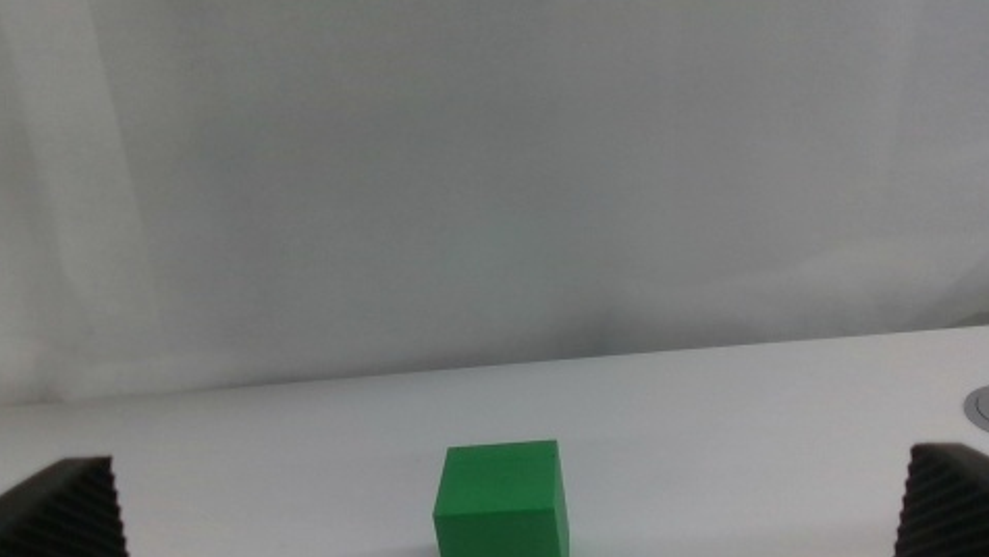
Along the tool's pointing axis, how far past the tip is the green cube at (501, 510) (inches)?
roughly 8.5 inches

